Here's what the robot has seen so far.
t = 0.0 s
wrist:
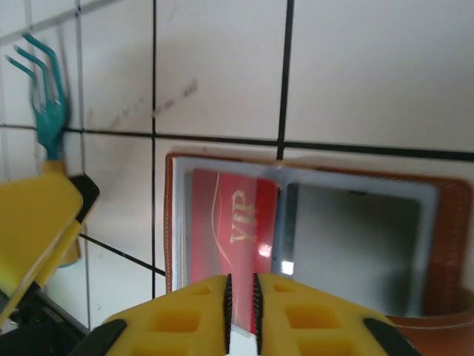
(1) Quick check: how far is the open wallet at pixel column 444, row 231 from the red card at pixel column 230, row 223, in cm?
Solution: 9.6 centimetres
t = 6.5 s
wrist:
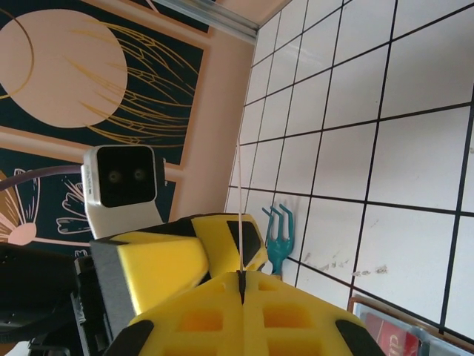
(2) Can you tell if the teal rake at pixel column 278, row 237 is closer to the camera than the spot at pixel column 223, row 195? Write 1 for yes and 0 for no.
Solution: 1
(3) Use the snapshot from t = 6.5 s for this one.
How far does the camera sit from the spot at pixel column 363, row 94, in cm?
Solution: 38.0 centimetres
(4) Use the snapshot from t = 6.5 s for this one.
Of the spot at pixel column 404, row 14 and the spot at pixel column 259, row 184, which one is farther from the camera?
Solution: the spot at pixel column 259, row 184
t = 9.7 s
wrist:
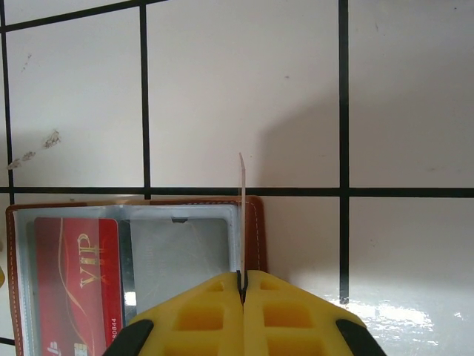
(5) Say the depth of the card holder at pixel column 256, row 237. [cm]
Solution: 14.0 centimetres
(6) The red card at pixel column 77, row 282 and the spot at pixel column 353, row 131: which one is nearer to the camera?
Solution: the spot at pixel column 353, row 131
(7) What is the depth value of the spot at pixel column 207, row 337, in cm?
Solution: 5.7 centimetres
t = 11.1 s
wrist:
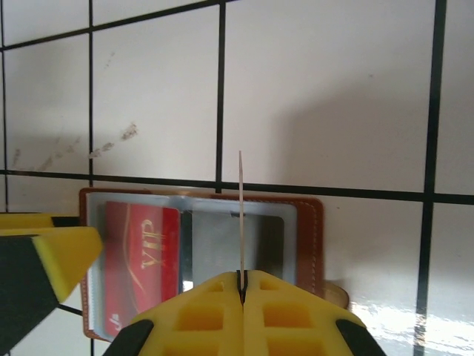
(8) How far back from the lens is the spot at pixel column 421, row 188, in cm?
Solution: 12.4 centimetres
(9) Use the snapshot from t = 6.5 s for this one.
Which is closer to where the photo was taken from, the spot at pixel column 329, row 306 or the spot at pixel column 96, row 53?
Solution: the spot at pixel column 329, row 306
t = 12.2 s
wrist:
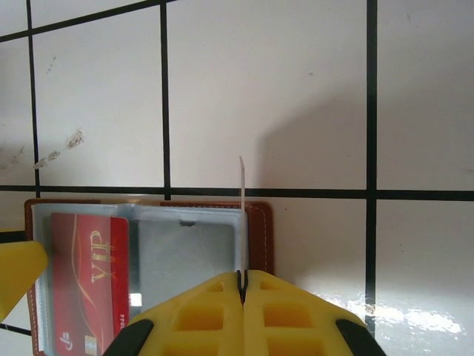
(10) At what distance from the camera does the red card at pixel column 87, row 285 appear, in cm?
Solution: 16.3 centimetres
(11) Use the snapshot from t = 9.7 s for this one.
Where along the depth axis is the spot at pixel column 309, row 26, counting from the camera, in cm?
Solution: 13.0 centimetres
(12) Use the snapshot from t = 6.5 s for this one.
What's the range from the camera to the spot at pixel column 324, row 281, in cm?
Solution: 38.0 centimetres
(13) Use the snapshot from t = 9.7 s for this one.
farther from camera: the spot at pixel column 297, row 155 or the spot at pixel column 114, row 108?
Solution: the spot at pixel column 114, row 108
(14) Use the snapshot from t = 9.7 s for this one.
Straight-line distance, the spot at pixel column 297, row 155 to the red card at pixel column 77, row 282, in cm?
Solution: 13.4 centimetres
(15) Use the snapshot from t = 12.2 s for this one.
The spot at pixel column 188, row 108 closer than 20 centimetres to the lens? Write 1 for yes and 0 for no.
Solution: 1
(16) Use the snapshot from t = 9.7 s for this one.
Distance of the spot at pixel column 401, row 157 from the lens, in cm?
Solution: 12.2 centimetres
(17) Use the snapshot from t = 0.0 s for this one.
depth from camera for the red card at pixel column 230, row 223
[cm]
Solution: 16.0 centimetres
